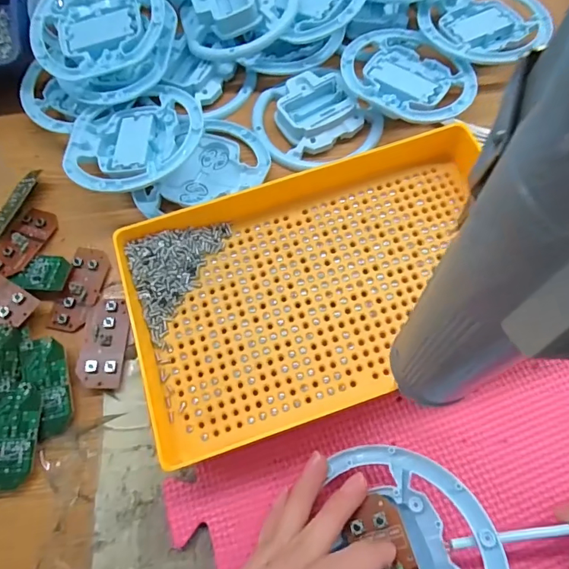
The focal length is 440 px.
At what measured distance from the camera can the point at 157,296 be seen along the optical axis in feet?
0.91

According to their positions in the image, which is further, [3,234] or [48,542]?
[3,234]

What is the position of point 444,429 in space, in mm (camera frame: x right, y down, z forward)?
(93, 84, 263)

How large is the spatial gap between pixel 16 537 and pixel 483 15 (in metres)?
0.52

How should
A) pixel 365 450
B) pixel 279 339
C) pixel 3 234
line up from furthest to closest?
pixel 3 234, pixel 279 339, pixel 365 450

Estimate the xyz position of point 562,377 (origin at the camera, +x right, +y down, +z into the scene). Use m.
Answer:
(0.168, 0.056, 0.275)

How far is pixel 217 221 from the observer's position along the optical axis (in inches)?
11.81

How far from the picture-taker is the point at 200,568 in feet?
0.81

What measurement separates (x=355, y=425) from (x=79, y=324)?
0.19 metres

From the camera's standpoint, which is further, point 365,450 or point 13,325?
point 13,325

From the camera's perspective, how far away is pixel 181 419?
0.26m

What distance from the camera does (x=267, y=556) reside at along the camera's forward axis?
0.21 m

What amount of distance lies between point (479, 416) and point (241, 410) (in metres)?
0.14

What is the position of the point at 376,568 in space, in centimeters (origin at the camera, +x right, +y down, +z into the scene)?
(4.1, 12.7, 20.3)

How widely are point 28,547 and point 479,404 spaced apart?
0.27 m

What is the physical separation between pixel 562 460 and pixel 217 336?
0.21 meters

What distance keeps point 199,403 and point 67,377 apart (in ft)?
0.29

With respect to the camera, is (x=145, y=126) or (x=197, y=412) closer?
(x=197, y=412)

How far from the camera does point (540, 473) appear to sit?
0.26 meters

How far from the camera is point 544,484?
25.3 cm

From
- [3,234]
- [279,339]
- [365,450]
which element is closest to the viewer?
[365,450]

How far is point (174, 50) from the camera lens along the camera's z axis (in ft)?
1.19

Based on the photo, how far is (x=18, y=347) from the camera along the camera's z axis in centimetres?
28.0
